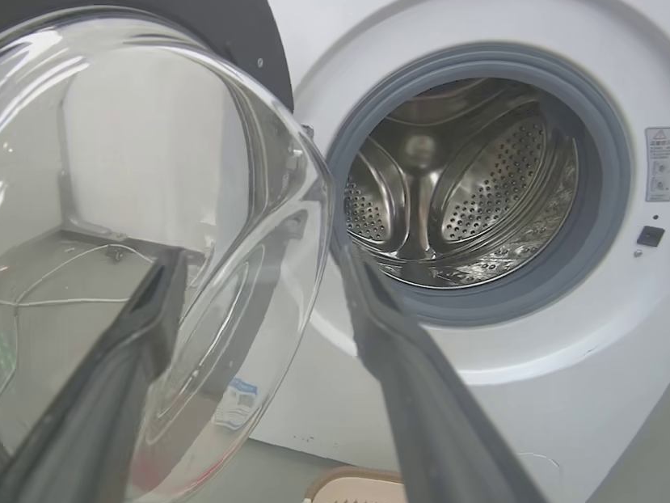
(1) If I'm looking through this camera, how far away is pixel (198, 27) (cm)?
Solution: 24 centimetres
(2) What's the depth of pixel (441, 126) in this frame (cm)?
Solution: 80 centimetres
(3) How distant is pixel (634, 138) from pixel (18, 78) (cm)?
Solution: 55 centimetres
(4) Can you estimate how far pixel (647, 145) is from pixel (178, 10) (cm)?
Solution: 49 centimetres
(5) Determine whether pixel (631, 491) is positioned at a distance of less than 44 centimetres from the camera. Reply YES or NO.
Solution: NO
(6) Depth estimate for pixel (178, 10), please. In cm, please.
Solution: 22 centimetres
